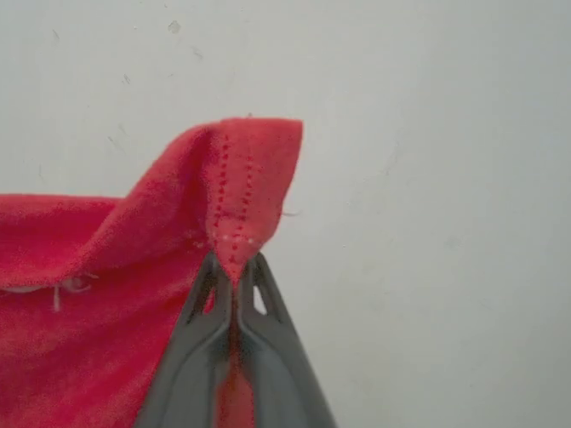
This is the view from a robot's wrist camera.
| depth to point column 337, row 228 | 0.585 m. |
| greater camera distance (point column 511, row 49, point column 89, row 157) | Point column 89, row 157. |
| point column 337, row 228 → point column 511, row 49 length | 0.286 m. |
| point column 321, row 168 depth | 0.574 m. |
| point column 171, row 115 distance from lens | 0.591 m. |
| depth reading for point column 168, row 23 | 0.568 m. |
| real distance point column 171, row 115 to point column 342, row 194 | 0.263 m. |
